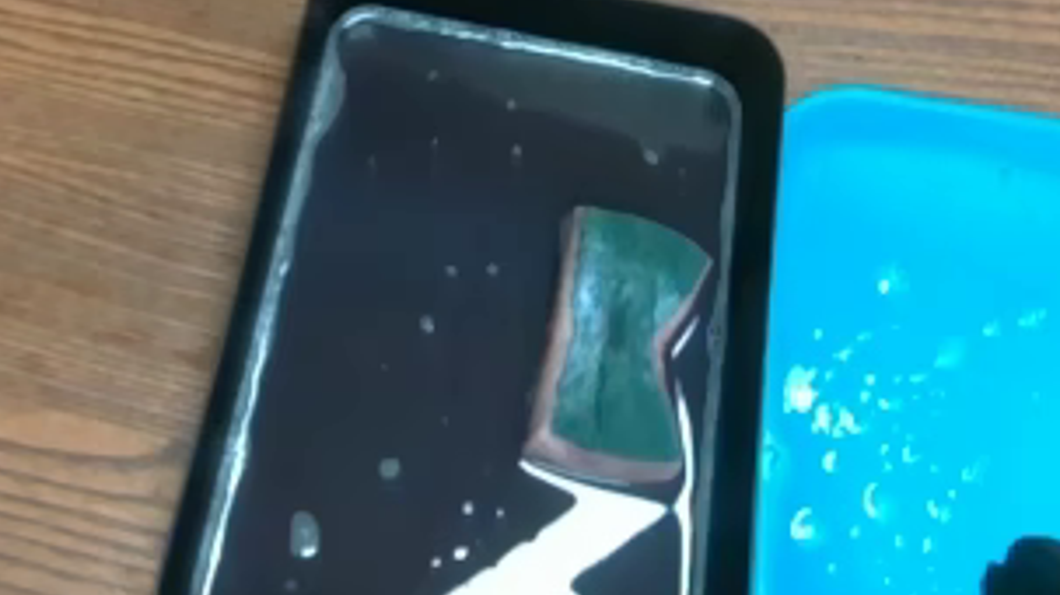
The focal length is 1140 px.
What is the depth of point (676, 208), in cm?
44.6
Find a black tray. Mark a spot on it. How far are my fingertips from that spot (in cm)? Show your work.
Where the fingertips would meet: pixel (427, 588), depth: about 9.5 cm
Black tray: pixel (509, 106), depth: about 45.8 cm
Ahead = object depth - fingertip depth = 45.8 - 9.5 = 36.3 cm
Right of the fingertips: about 2.9 cm
Down from the fingertips: about -6.5 cm
Straight-line distance = sqrt(ahead^2 + right^2 + down^2) = sqrt(36.3^2 + 2.9^2 + (-6.5)^2) = 37.0 cm
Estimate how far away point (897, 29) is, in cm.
49.6
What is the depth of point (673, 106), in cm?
46.2
